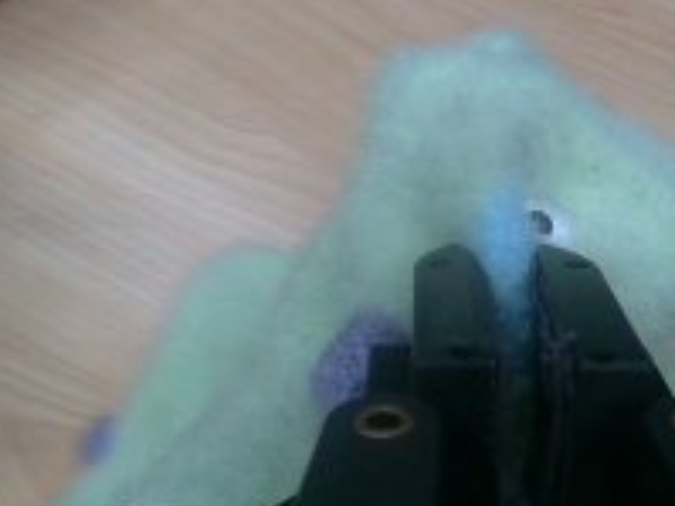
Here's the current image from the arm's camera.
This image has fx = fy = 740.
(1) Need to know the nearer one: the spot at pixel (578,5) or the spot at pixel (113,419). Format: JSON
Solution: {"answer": "spot at pixel (113,419)"}
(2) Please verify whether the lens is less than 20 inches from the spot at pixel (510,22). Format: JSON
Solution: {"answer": true}
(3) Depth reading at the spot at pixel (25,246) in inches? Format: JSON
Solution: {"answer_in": 10.1}
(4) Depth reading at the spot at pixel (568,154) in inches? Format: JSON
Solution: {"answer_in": 5.0}
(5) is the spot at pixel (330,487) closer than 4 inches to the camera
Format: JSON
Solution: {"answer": true}
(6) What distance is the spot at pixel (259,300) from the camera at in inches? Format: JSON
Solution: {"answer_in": 8.6}
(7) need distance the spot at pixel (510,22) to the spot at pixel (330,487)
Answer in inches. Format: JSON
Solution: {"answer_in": 11.9}
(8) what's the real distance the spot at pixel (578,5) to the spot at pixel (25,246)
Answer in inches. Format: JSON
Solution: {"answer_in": 10.0}
